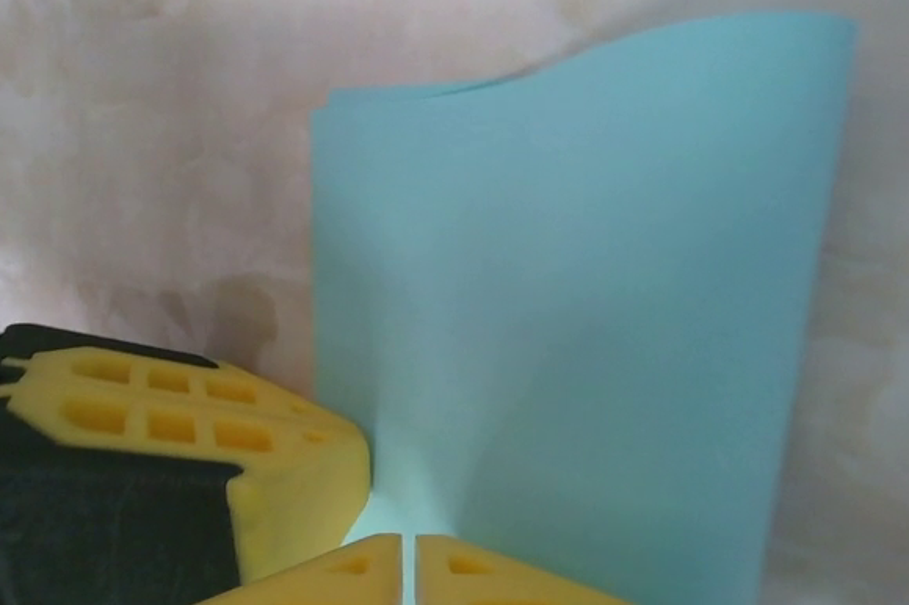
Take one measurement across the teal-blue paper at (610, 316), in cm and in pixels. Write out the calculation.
Physical span ≈ 8.7 cm
Edges: (315, 262), (802, 352)
Span in the image = √((802 - 315)² + (352 - 262)²) = 495 px
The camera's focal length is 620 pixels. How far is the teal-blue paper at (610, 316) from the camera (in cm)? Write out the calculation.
Depth = focal length × physical span / span in the image = 620 × 8.7 / 495 = 10.9 cm
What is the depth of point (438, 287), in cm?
11.4
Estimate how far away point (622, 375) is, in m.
0.097
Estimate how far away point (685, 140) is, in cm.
8.8
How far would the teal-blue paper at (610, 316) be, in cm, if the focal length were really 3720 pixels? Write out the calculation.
Depth = focal length × physical span / span in the image = 3720 × 8.7 / 495 = 65.4 cm
